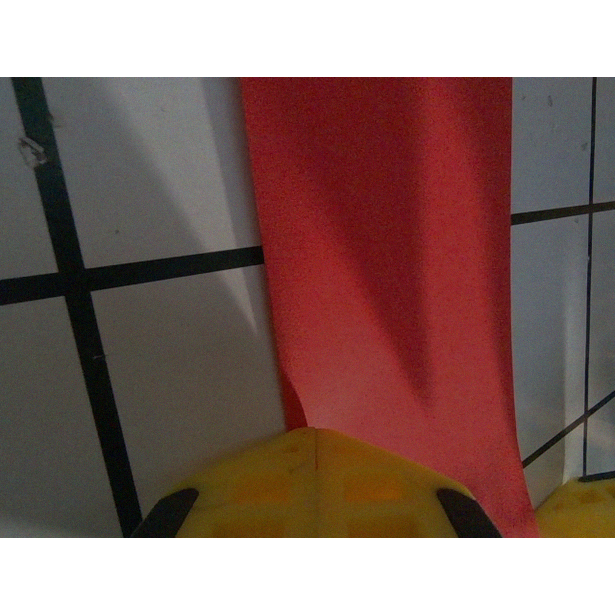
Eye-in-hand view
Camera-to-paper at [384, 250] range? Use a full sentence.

The range from the camera to the paper at [384, 250] is 4.0 inches.

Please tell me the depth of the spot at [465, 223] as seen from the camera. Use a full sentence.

The z-distance from the camera to the spot at [465, 223] is 4.7 inches.

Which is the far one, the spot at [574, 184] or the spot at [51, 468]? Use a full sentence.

Given the spot at [574, 184] and the spot at [51, 468], the farther one from the lens is the spot at [574, 184].

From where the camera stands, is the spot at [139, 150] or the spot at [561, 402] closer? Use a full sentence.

Of the spot at [139, 150] and the spot at [561, 402], the shallower in depth is the spot at [139, 150].

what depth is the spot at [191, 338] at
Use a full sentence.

From the viewpoint of this photo, the spot at [191, 338] is 3.0 inches away.

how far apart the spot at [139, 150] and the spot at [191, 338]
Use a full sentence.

Going straight from the spot at [139, 150] to the spot at [191, 338] covers 1.4 inches.

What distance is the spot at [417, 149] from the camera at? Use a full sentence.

The spot at [417, 149] appears at a camera distance of 4.1 inches.

